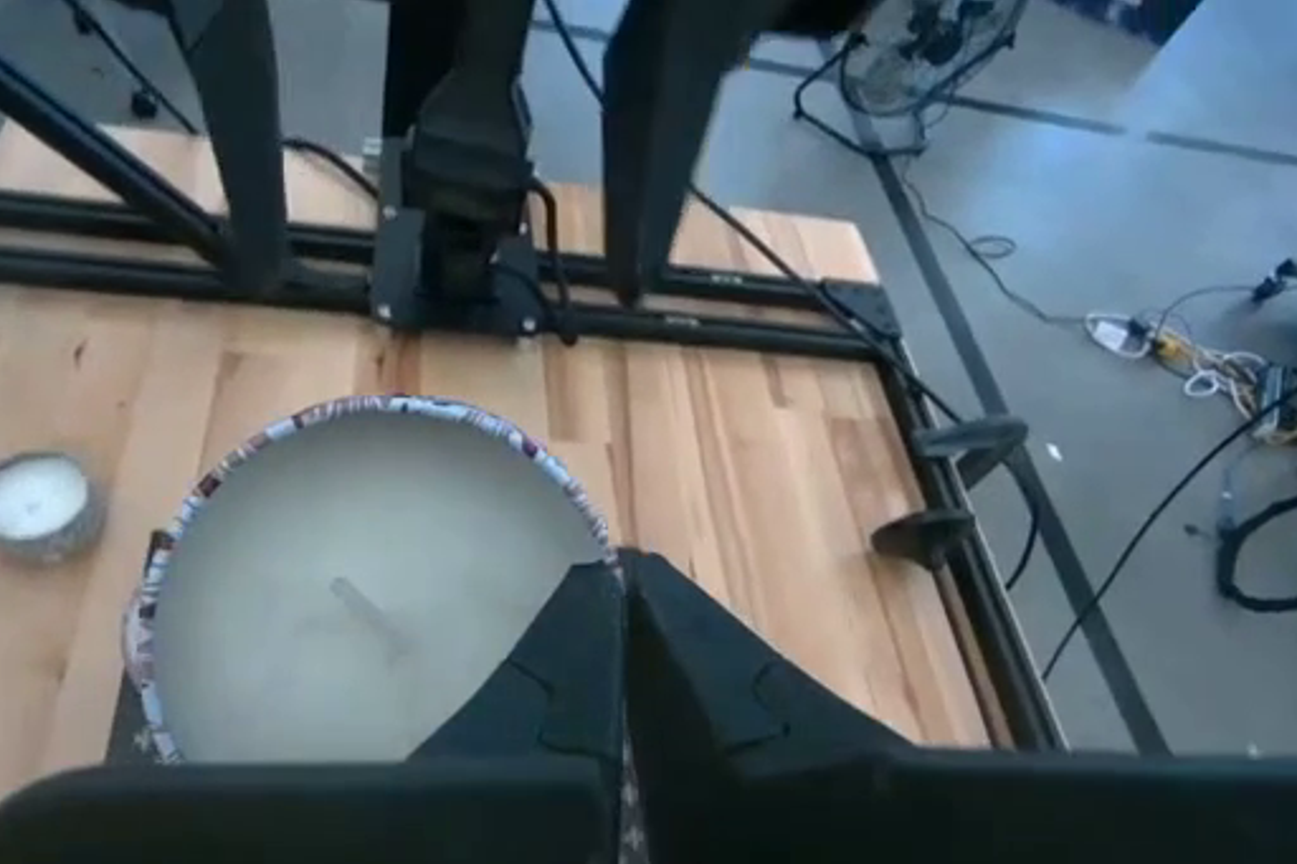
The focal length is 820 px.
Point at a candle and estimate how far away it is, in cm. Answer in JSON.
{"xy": [36, 513], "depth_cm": 44.5}
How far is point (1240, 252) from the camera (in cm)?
257.6
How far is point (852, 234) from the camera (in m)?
0.785
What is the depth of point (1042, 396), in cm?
199.8
